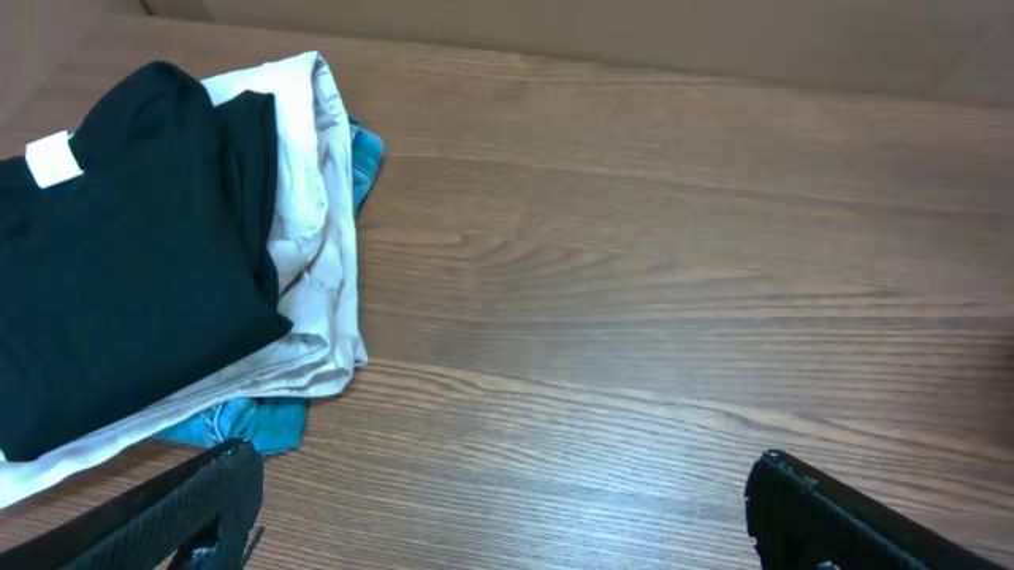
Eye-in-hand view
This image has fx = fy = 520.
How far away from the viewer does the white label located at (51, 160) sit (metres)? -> 0.334 metres
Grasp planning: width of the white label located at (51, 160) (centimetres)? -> 2.9 centimetres
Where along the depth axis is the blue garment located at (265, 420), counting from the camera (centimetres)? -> 33.6 centimetres
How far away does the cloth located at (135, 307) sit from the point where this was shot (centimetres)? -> 27.2 centimetres
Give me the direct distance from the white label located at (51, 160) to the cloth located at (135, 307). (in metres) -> 0.151 metres
